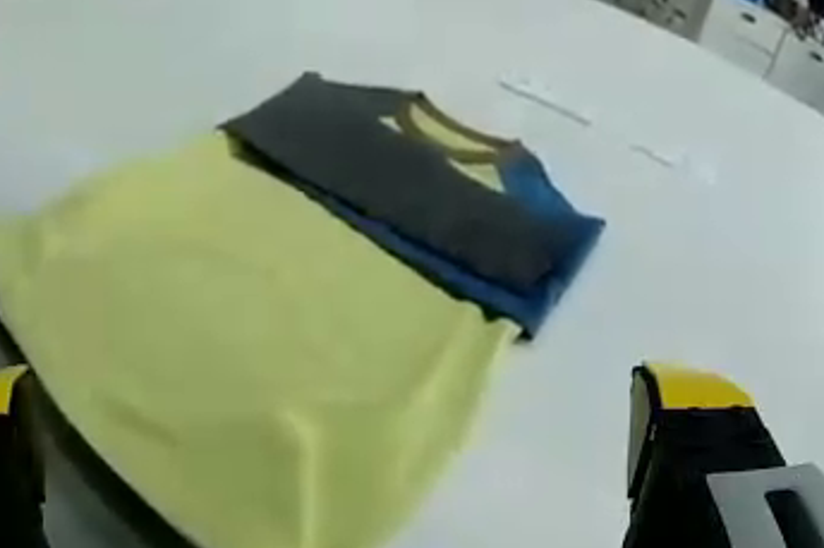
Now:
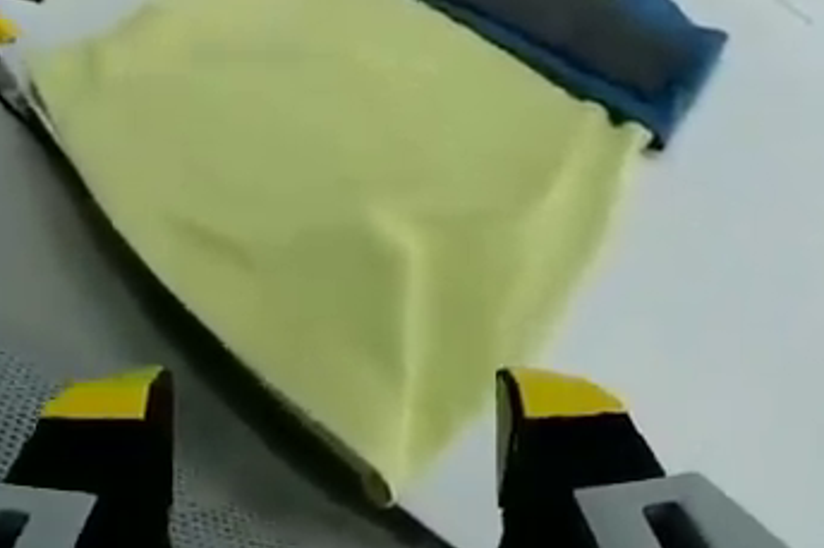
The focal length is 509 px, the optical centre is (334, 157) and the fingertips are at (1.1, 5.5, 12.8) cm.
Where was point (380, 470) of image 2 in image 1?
out of view
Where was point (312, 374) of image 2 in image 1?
[225, 530]
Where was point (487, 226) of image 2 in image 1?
[370, 416]
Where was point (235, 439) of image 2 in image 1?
out of view
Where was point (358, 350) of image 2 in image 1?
[263, 513]
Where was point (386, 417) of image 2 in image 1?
out of view
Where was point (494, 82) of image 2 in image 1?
[380, 286]
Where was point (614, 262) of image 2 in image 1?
[481, 442]
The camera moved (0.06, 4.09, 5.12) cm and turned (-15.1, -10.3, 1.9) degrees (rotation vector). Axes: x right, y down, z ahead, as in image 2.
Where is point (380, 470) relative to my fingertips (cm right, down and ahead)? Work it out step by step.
Match in image 1: out of view, so can't triangulate
Depth by eye ~ 16.1 cm
Right of the camera ~ 1.7 cm
Down from the camera ~ 11.5 cm
Offset = (right, down, depth) - fingertips = (1.7, 11.5, 16.1) - (1.1, 5.5, 12.8) = (0.6, 6.0, 3.3) cm
Between the fingers? no
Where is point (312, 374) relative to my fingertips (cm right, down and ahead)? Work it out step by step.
Match in image 1: (225, 530)
Lens distortion: too large to triangulate
Depth by eye ~ 19.1 cm
Right of the camera ~ -0.9 cm
Down from the camera ~ 8.7 cm
Offset = (right, down, depth) - fingertips = (-0.9, 8.7, 19.1) - (1.1, 5.5, 12.8) = (-2.0, 3.2, 6.3) cm
Between the fingers? no
